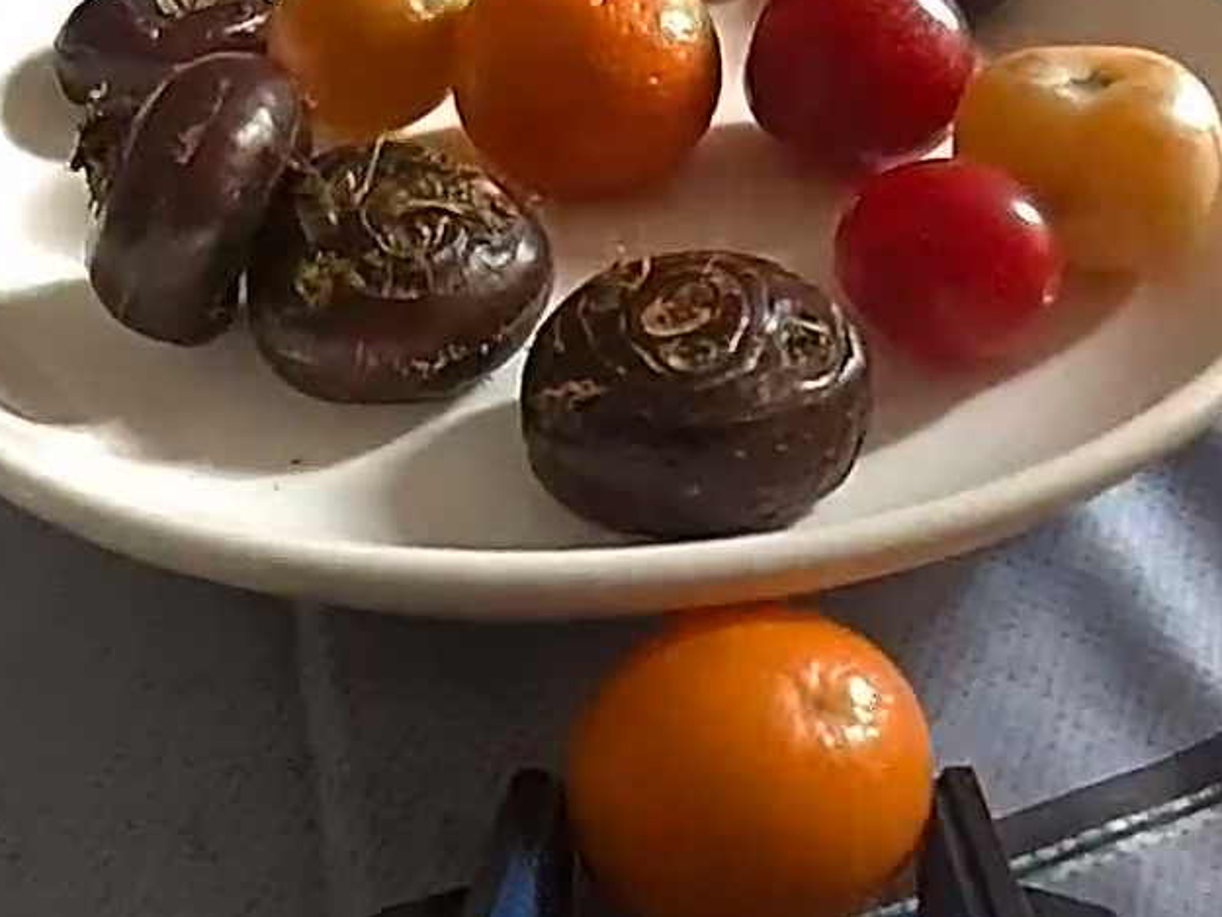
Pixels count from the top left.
1. Would a ruler show the larger orange fruit near 751,763 as wider than 8 centimetres?
No
2. Work out which of the red fruit near 859,57 and the dark chestnut-like fruit near 697,393 is closer to the camera. Answer in a sentence.
I'd say the dark chestnut-like fruit.
3. Quick one: depth of the larger orange fruit near 751,763 in cm? Answer in a sentence.
It's about 10.0 centimetres away.
